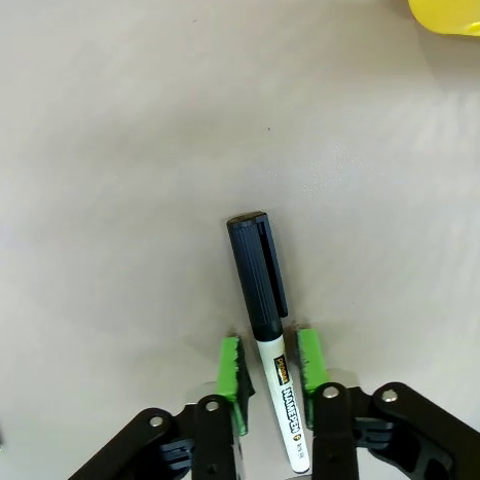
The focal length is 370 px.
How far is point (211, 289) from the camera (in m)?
0.153
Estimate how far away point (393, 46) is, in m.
0.129
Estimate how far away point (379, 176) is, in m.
0.141
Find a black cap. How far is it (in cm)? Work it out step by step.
Location: (249, 230)
Edge pixels: (245, 214), (273, 339)
Apparent size = √((273 - 245)² + (339 - 214)²) = 128 px
Physical size ≈ 5.2 cm
Depth = focal length × physical size / apparent size = 370 × 5.2 / 128 = 15.0 cm
